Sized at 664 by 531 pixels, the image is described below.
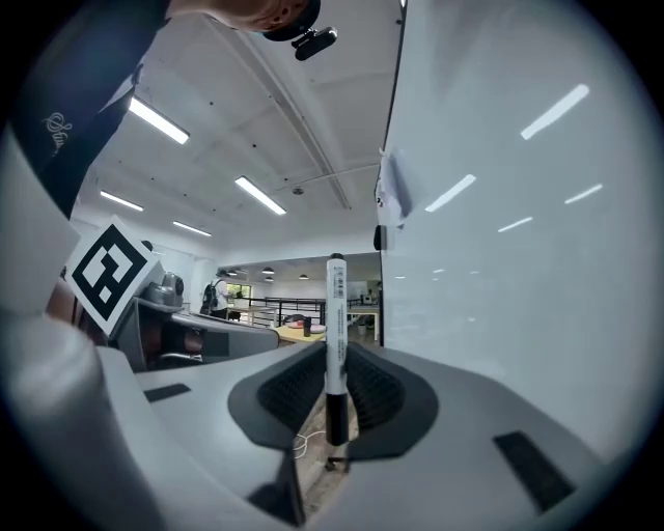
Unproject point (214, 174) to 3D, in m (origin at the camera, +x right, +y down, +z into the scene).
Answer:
(-2.657, -2.032, 2.643)

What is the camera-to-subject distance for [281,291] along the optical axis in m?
4.849

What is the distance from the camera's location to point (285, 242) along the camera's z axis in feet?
14.179

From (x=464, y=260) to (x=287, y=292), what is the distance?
195.94 inches

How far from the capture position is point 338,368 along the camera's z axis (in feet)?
0.333

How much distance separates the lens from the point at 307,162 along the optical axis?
2609 mm

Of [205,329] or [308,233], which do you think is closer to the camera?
[205,329]

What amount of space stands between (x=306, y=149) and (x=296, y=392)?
114.44 inches

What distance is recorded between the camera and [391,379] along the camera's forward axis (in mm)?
61

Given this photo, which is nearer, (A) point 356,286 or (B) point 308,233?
(B) point 308,233

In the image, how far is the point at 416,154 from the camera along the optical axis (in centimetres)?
31.8

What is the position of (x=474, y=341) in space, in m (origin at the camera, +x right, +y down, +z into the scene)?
(0.186, 0.100, 0.157)

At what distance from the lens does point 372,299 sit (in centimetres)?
487.3

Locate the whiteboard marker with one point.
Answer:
[335, 301]

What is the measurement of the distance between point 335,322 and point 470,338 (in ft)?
0.665

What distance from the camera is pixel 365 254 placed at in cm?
372.3

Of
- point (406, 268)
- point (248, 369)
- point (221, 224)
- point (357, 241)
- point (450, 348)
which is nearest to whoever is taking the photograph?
point (248, 369)

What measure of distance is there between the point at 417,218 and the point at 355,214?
3740 mm
